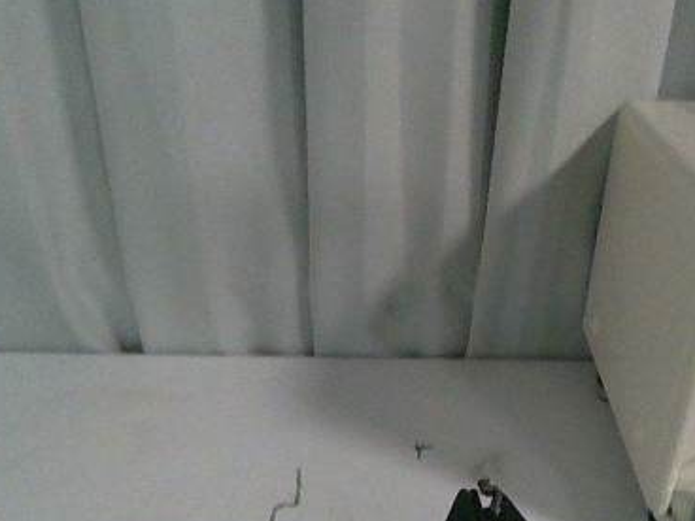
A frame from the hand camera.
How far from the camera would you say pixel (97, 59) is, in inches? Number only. 18.4
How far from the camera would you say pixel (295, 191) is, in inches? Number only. 20.0
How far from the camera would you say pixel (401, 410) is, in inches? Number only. 20.4
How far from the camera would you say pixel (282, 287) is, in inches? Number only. 21.5
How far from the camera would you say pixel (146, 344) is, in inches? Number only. 22.7
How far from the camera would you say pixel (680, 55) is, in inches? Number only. 18.2
